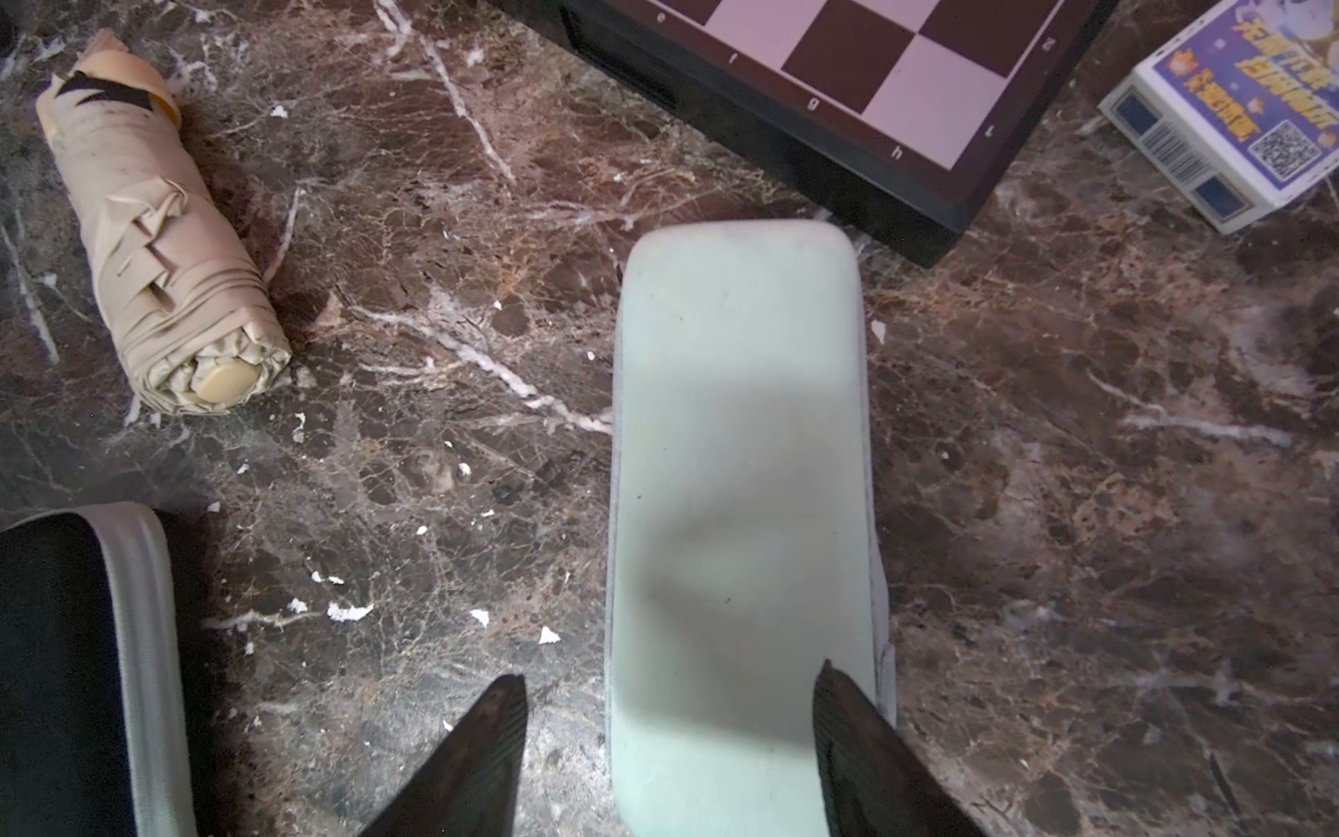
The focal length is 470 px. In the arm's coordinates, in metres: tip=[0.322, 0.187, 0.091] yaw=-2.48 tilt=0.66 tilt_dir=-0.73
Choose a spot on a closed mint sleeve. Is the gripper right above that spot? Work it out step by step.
Closed mint sleeve: at (738, 450)
Going straight down, the gripper lands at: (683, 652)
Offset right in the image ≈ 0.016 m
Offset up in the image ≈ 0.051 m
Image right, in the arm's axes = (cos(yaw), sin(yaw)) = (cos(-2.48), sin(-2.48)) = (-0.789, -0.614)
Image up, in the arm's axes = (-sin(yaw), cos(yaw)) = (0.614, -0.789)
Move = offset right × image right + offset up × image up = 0.016 × (-0.789, -0.614) + 0.051 × (0.614, -0.789) = (0.019, -0.050) m
New position = tip + move = (0.322, 0.187) + (0.019, -0.050) = (0.341, 0.137) m
Length of the move = √(0.019² + (-0.050)²) = 0.053 m
Lined up (within 0.02 m)? 0.053 ≥ 0.02, so no
